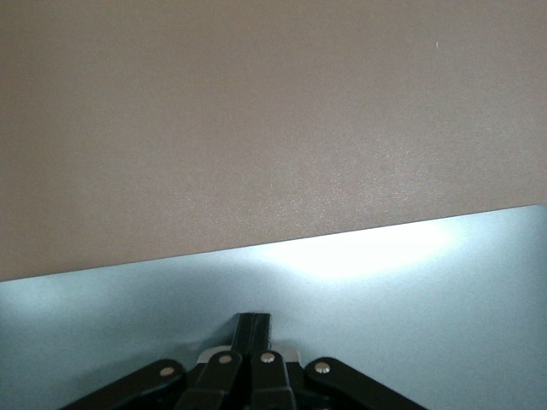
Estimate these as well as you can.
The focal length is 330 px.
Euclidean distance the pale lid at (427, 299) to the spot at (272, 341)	3.4 inches
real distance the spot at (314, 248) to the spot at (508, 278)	4.4 inches
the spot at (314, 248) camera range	6.8 inches
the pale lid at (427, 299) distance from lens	7.0 inches
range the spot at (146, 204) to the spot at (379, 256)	4.9 inches
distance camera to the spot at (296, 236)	7.0 inches
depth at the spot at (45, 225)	6.5 inches
